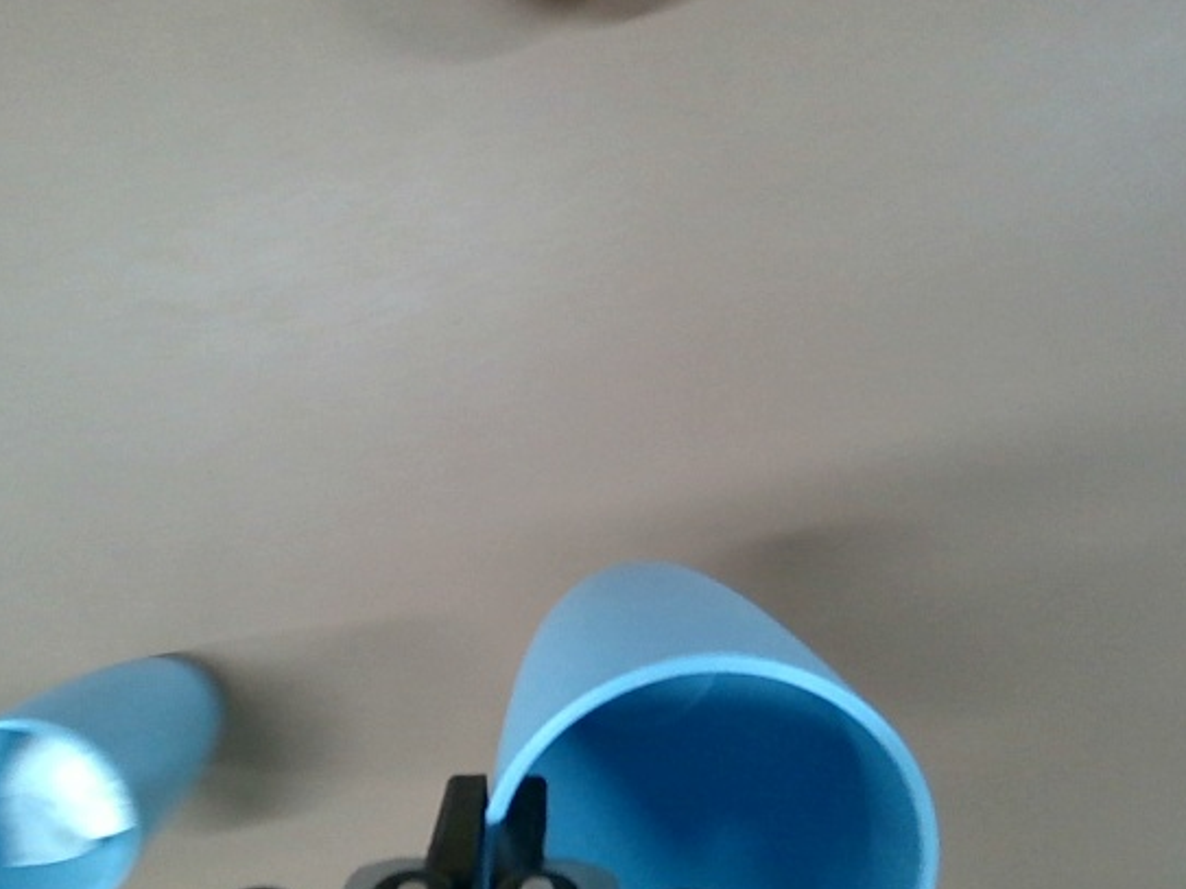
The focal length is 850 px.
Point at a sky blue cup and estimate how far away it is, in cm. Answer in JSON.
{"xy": [145, 715], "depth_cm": 34.1}
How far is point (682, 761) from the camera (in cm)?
23.4
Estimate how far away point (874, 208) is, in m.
0.351
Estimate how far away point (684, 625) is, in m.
0.157
